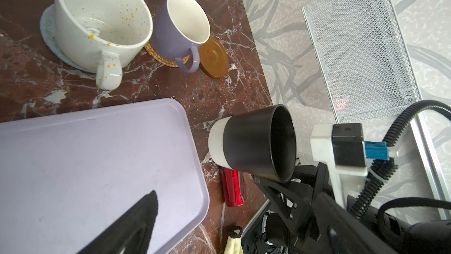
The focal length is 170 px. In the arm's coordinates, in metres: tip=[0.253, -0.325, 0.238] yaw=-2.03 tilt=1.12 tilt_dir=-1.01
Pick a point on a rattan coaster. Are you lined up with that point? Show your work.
Rattan coaster: pixel (169, 63)
Going straight down, the gripper lands at: (116, 194)
Gap right in the image ~ 0.039 m
Gap up in the image ~ 0.225 m
Image right, in the arm's axes = (cos(yaw), sin(yaw)) = (cos(-2.03), sin(-2.03)) = (-0.443, -0.896)
Image up, in the arm's axes = (-sin(yaw), cos(yaw)) = (0.896, -0.443)
Move = gap right * image right + gap up * image up = 0.039 * (-0.443, -0.896) + 0.225 * (0.896, -0.443) = (0.184, -0.135) m
New position = tip + move = (0.253, -0.325) + (0.184, -0.135) = (0.437, -0.460) m
Length of the move = sqrt(0.184**2 + (-0.135)**2) = 0.228 m
Lined up (within 0.02 m)? 0.228 >= 0.02, so no
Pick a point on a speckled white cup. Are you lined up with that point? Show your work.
Speckled white cup: pixel (103, 17)
Going straight down, the gripper lands at: (116, 194)
Gap right in the image ~ -0.078 m
Gap up in the image ~ 0.229 m
Image right, in the arm's axes = (cos(yaw), sin(yaw)) = (cos(-2.03), sin(-2.03)) = (-0.443, -0.896)
Image up, in the arm's axes = (-sin(yaw), cos(yaw)) = (0.896, -0.443)
Move = gap right * image right + gap up * image up = -0.078 * (-0.443, -0.896) + 0.229 * (0.896, -0.443) = (0.240, -0.032) m
New position = tip + move = (0.253, -0.325) + (0.240, -0.032) = (0.493, -0.357) m
Length of the move = sqrt(0.240**2 + (-0.032)**2) = 0.242 m
Lined up (within 0.02 m)? 0.242 >= 0.02, so no
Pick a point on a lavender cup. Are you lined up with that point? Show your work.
Lavender cup: pixel (180, 32)
Going straight down, the gripper lands at: (116, 194)
Gap right in the image ~ 0.014 m
Gap up in the image ~ 0.221 m
Image right, in the arm's axes = (cos(yaw), sin(yaw)) = (cos(-2.03), sin(-2.03)) = (-0.443, -0.896)
Image up, in the arm's axes = (-sin(yaw), cos(yaw)) = (0.896, -0.443)
Move = gap right * image right + gap up * image up = 0.014 * (-0.443, -0.896) + 0.221 * (0.896, -0.443) = (0.192, -0.110) m
New position = tip + move = (0.253, -0.325) + (0.192, -0.110) = (0.445, -0.435) m
Length of the move = sqrt(0.192**2 + (-0.110)**2) = 0.221 m
Lined up (within 0.02 m)? 0.221 >= 0.02, so no
